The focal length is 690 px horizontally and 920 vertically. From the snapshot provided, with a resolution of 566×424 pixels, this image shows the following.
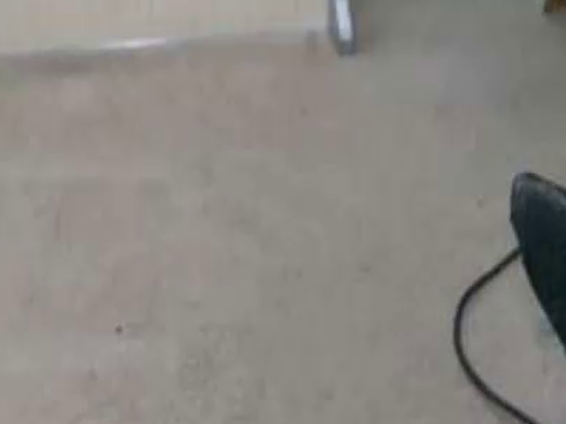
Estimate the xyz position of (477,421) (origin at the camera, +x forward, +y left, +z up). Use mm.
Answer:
(734, -191, -160)

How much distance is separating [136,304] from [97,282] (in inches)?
2.80

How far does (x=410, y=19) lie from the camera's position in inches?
61.76

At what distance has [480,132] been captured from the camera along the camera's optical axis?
1180 mm

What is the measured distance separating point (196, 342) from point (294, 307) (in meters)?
0.129

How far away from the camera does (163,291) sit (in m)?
0.894

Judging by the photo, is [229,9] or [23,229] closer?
[23,229]

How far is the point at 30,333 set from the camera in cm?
83.5

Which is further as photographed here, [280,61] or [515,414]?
[280,61]

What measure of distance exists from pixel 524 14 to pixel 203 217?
88.9 cm

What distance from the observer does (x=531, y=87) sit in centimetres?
129.7

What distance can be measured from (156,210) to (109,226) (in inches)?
2.91

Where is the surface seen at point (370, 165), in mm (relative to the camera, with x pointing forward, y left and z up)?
(1115, -131, 53)

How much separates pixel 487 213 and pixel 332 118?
12.59 inches

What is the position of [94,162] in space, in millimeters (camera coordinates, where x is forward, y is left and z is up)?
(1146, 324, 62)

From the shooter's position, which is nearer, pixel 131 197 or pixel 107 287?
pixel 107 287

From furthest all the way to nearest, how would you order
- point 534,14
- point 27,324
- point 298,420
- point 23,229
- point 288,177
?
point 534,14, point 288,177, point 23,229, point 27,324, point 298,420

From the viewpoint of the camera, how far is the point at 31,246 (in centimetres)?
96.9

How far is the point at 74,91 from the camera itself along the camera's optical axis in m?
1.348

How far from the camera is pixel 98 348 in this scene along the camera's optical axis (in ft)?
2.666

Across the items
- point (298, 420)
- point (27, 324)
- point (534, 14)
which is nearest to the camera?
point (298, 420)

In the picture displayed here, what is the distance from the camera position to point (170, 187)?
107.9cm

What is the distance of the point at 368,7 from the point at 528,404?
1.006 m
